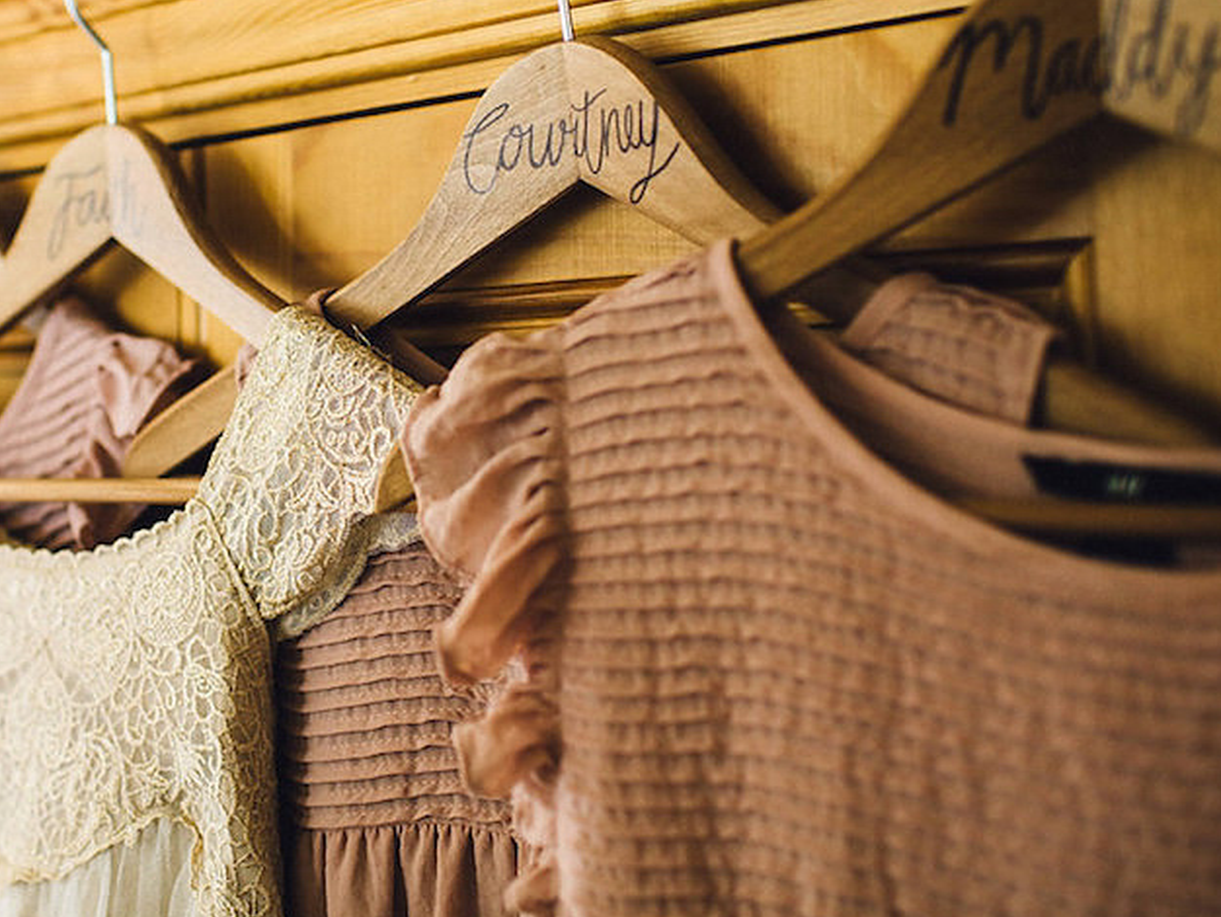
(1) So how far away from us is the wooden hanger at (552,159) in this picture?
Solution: 56.3cm
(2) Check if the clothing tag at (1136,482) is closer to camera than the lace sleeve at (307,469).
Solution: yep
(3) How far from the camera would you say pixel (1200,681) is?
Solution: 41.6cm
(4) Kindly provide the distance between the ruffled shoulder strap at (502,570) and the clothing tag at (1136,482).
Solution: 18.0cm
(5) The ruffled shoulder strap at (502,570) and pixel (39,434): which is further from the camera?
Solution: pixel (39,434)
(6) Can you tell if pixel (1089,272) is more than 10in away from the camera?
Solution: yep
